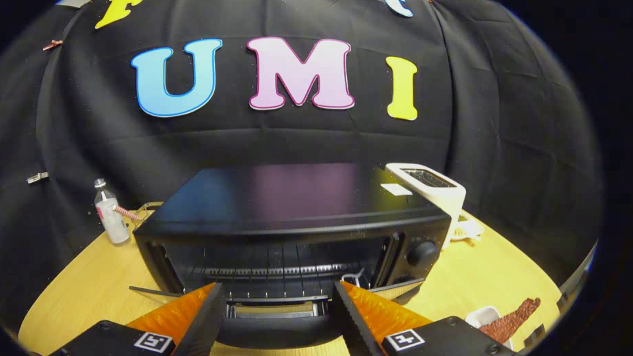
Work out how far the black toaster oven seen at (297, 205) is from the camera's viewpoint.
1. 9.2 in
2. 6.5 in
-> 1
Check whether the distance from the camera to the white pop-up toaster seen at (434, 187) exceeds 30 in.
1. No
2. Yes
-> 1
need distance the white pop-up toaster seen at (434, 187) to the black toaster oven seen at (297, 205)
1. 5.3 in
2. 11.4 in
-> 2
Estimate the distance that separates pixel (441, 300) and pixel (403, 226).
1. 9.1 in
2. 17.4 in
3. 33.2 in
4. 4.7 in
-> 1
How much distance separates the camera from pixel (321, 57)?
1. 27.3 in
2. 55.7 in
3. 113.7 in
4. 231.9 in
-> 1
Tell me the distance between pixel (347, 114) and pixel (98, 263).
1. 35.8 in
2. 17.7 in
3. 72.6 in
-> 1
